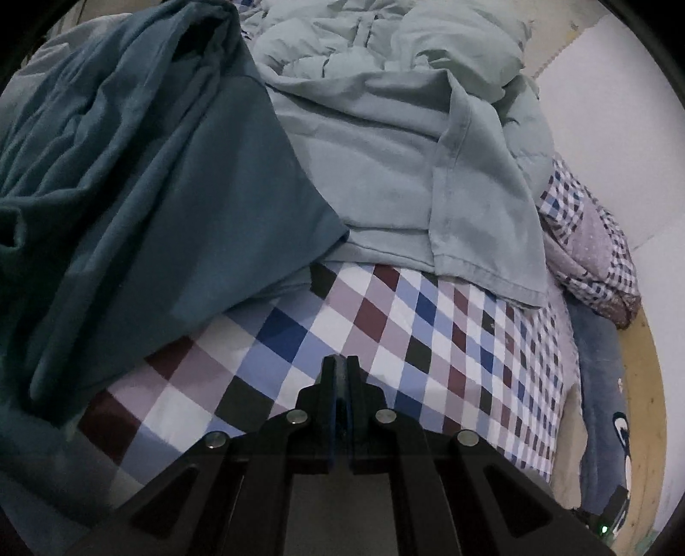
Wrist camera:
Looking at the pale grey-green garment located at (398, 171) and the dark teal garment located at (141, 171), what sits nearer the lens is the dark teal garment.
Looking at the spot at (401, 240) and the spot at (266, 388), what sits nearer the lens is the spot at (266, 388).
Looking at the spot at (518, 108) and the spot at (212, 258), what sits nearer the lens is the spot at (212, 258).
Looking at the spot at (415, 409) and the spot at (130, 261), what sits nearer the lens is the spot at (130, 261).
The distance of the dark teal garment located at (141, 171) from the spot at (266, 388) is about 5in.
